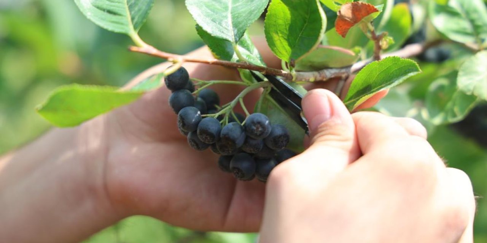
Distance, the pruning shears seen at column 285, row 98 to the aronia berry cluster seen at column 228, row 134 (centimeters)? Format: JSON
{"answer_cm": 4.2}
Give me the longest visible dimension of the aronia berry cluster. I need it in centimeters. Format: JSON
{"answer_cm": 7.5}
